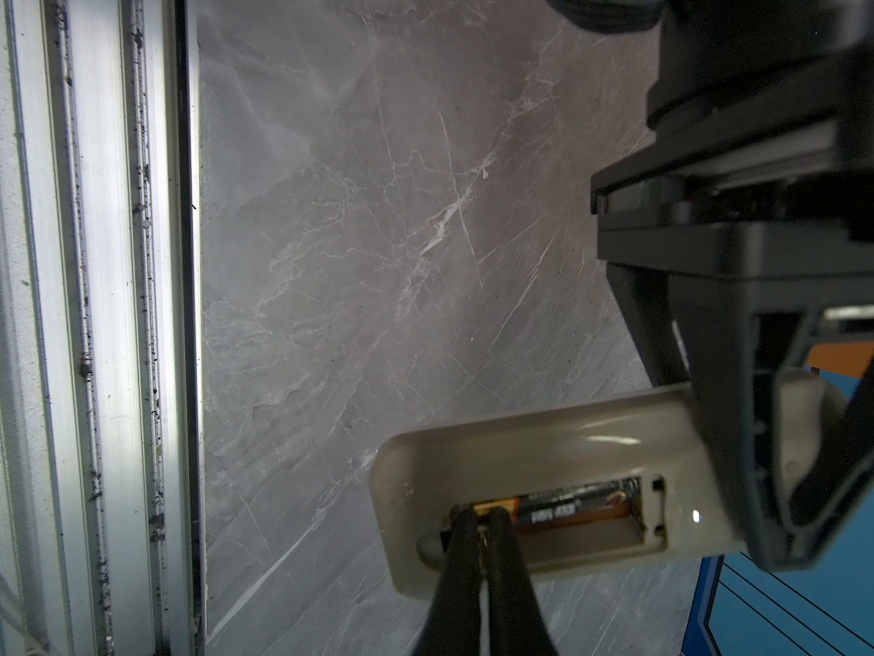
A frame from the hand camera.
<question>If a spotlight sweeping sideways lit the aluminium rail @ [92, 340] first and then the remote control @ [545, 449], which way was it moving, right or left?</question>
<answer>Right.</answer>
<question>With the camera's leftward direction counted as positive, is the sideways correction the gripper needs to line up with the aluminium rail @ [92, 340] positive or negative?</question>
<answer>Positive.</answer>
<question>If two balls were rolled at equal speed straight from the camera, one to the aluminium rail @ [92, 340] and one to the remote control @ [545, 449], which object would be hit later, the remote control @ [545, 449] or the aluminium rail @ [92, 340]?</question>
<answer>The aluminium rail.</answer>
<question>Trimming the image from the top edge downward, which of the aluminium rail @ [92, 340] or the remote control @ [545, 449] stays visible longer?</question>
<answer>The remote control.</answer>
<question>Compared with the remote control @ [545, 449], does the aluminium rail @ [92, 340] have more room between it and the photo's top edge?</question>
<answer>No.</answer>
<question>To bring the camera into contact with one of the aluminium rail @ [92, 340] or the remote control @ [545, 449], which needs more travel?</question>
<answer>The aluminium rail.</answer>
